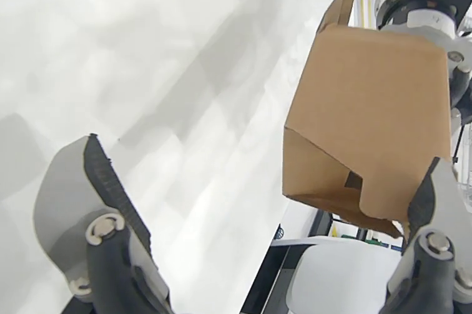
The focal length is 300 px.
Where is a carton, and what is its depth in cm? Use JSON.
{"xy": [370, 119], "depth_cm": 14.9}
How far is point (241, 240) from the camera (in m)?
0.346
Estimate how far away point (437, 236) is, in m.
0.085
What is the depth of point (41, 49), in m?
0.130
